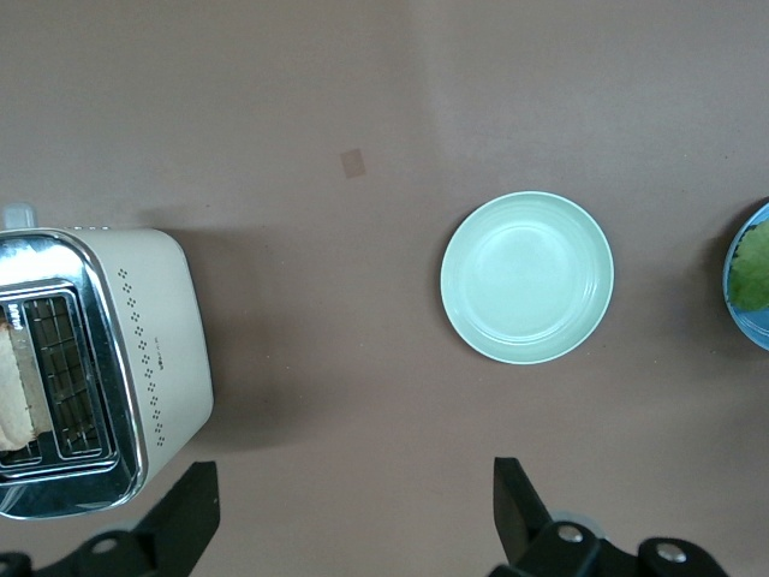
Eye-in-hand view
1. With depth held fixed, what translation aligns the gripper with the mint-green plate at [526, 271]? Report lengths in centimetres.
17.3 centimetres to the right, then 5.5 centimetres up.
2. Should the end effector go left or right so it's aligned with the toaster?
Left.
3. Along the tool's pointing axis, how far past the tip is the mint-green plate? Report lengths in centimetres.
39.1 centimetres.
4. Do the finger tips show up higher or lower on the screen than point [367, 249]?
Lower.
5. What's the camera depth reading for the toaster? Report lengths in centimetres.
38.5 centimetres.
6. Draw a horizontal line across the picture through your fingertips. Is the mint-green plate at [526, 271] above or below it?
Above.
